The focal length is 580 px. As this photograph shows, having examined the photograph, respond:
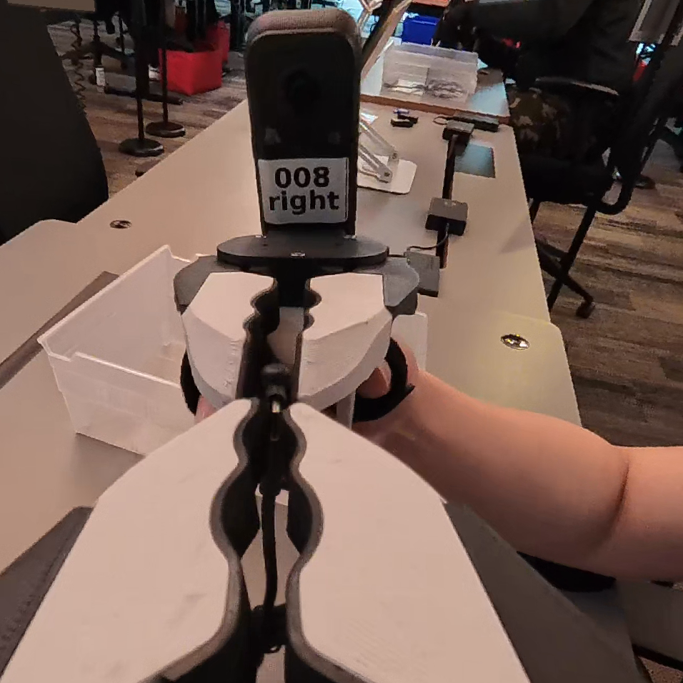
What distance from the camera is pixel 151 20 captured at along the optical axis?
4.33 metres

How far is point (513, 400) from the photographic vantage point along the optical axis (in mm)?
663

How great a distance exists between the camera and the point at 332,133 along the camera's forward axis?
257mm

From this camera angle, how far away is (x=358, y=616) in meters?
0.07

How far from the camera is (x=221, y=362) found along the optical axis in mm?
159

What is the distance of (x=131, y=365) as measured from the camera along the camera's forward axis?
0.58m

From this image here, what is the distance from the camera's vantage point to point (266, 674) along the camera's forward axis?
0.34 m
